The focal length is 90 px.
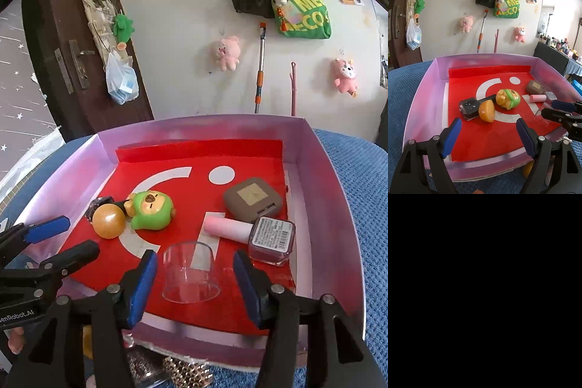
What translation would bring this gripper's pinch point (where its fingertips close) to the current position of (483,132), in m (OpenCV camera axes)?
(-0.007, 0.026, 0.013)

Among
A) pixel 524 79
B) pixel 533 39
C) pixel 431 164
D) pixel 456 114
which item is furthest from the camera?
pixel 533 39

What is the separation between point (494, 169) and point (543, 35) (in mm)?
1783

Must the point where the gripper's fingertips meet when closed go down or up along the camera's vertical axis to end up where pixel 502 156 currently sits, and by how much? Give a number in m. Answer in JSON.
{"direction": "down", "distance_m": 0.057}

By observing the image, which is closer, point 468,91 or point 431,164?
point 431,164

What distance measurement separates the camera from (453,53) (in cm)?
114.5

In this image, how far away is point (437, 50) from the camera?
1.05 meters

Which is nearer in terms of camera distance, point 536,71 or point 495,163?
point 495,163

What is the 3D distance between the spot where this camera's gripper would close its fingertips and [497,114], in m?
0.05

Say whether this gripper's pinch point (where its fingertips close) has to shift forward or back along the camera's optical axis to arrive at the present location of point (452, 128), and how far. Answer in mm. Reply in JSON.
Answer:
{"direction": "back", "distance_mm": 39}

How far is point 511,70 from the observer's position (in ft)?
0.87

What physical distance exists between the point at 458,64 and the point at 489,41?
1.12 metres

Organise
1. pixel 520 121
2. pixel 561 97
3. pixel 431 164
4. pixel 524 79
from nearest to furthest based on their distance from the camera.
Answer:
pixel 431 164 → pixel 520 121 → pixel 561 97 → pixel 524 79

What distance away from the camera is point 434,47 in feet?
3.32

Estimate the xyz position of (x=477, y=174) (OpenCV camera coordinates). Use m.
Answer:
(-0.009, 0.089, 0.078)

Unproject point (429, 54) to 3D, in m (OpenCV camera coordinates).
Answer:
(-0.817, -0.614, 1.058)

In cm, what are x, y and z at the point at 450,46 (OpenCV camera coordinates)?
(-47.9, -68.9, 105.8)

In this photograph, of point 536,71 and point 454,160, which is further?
point 536,71

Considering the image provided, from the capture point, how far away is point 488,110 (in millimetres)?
142

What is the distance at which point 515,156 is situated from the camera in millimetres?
116

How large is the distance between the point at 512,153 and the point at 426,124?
0.455 feet

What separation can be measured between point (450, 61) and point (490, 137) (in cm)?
19.3

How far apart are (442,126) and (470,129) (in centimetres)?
5.0

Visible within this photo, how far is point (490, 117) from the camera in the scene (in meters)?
0.14

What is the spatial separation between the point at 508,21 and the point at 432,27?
1.02 meters

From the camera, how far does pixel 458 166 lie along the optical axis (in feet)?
0.33

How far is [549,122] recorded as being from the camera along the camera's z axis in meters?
0.15
